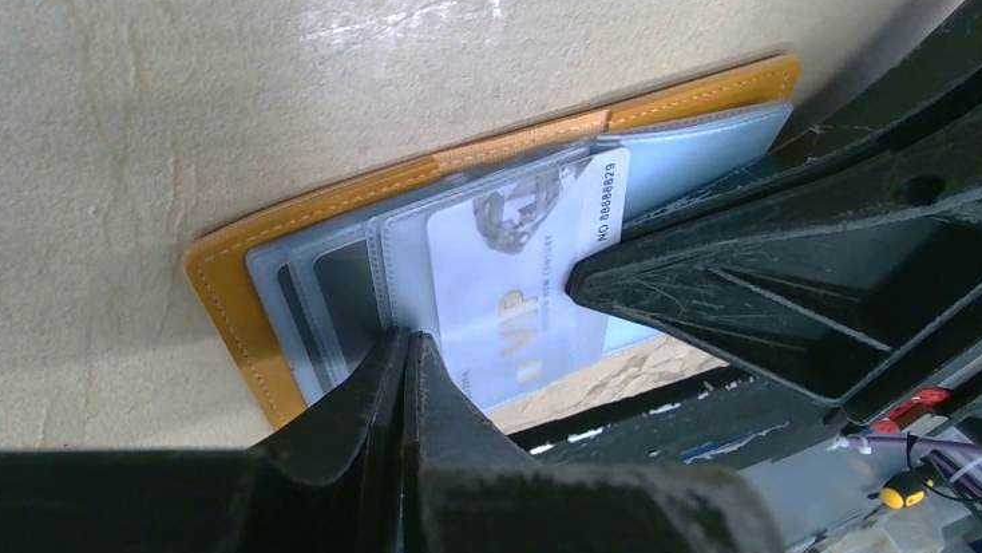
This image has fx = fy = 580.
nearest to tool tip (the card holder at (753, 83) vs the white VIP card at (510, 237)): The white VIP card.
